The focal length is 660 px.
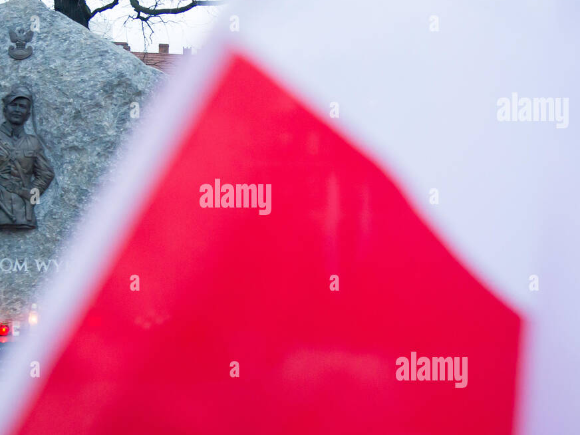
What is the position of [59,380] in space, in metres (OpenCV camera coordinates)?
(-0.88, 0.63, 2.45)

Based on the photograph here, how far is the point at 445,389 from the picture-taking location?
2.36m

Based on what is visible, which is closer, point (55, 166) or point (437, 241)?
point (437, 241)

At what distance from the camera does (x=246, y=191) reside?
2.38 meters

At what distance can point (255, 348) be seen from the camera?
234 centimetres

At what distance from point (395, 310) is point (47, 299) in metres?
1.70

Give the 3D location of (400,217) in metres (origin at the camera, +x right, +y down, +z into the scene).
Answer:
(0.38, 0.00, 2.34)

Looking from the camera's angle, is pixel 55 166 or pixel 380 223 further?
pixel 55 166

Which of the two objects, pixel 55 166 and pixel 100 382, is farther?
pixel 55 166

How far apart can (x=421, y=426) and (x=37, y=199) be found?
3395mm

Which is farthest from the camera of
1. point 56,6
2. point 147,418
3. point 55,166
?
point 56,6

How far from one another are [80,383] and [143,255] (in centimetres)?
54

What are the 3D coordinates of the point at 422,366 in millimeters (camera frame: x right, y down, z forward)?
(461, 525, 2343)

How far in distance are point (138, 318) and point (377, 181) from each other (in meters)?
1.00

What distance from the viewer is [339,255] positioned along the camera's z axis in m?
2.34

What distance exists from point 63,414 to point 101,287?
0.49m

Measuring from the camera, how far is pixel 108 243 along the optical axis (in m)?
2.50

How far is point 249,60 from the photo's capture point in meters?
2.36

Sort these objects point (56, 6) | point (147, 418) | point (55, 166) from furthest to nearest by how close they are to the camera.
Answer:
point (56, 6) > point (55, 166) > point (147, 418)

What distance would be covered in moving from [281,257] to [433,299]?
55cm

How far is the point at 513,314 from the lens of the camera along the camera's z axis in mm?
2344

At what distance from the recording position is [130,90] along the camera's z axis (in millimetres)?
4771

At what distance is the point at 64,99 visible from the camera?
4.73 meters
